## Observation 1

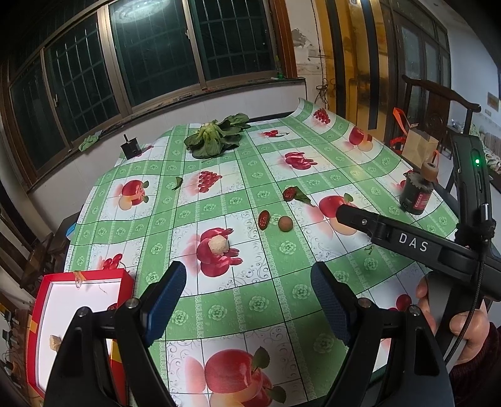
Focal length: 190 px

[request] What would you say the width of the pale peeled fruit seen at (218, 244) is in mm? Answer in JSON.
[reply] {"answer_mm": 27}
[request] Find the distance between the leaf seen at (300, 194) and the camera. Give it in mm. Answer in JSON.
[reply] {"answer_mm": 330}
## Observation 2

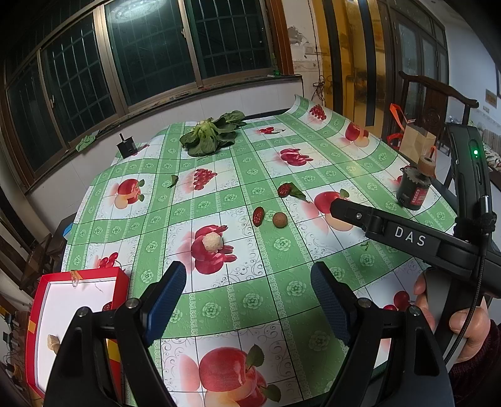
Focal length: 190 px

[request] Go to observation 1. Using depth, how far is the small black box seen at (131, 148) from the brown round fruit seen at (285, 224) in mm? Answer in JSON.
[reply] {"answer_mm": 536}
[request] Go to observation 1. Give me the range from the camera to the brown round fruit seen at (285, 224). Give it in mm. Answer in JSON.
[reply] {"answer_mm": 266}
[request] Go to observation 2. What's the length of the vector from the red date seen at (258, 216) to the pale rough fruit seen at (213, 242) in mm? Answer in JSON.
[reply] {"answer_mm": 77}
